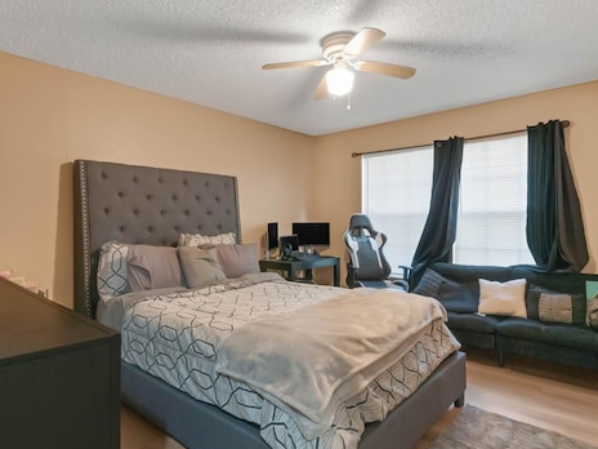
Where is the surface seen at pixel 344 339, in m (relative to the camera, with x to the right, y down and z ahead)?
(0.20, 0.51, 1.69)

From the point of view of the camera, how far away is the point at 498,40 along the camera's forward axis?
263cm

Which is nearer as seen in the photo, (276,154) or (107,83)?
(107,83)

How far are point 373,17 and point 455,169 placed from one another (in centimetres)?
234

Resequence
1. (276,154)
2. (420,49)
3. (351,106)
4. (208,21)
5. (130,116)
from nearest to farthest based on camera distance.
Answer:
(208,21) → (420,49) → (130,116) → (351,106) → (276,154)

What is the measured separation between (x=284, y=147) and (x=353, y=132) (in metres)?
0.96

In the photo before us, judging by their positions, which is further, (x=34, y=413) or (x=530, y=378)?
(x=530, y=378)

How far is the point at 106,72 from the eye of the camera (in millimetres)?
2925

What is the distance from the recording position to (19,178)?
258 cm

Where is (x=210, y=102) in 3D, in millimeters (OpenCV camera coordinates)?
(-925, -1264, 3761)

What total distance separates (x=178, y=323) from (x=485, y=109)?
3694 millimetres

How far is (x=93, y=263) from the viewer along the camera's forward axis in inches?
112

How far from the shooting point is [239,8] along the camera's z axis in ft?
6.86

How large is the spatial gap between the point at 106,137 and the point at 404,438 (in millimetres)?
3078

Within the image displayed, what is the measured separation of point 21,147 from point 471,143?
4192mm

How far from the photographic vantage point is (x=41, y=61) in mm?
2661

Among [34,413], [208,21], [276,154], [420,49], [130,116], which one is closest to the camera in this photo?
[34,413]

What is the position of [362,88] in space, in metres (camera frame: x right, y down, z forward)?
(0.58, -1.26, 3.50)

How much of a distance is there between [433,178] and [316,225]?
1.52m

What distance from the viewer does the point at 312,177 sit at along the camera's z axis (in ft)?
17.8

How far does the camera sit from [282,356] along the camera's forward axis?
5.17 feet

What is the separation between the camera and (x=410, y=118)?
178 inches
